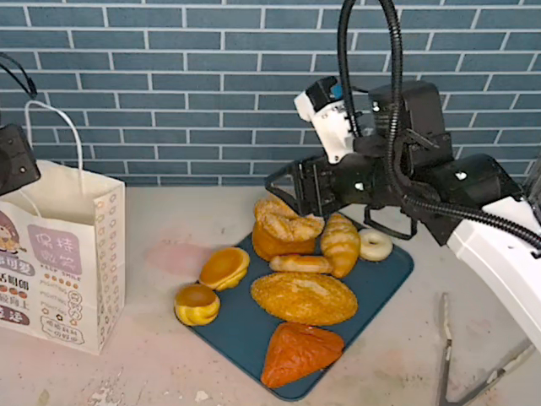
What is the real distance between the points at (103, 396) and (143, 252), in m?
0.305
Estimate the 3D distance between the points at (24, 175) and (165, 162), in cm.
59.5
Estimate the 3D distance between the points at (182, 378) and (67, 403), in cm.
18.1
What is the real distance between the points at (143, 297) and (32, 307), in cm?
20.3
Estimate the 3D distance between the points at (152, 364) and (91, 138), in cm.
46.9
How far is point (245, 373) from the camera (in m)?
0.979
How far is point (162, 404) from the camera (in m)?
0.954
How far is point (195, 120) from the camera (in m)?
1.164
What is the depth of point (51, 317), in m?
0.952
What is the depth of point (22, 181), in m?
0.675
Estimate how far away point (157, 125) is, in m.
1.180
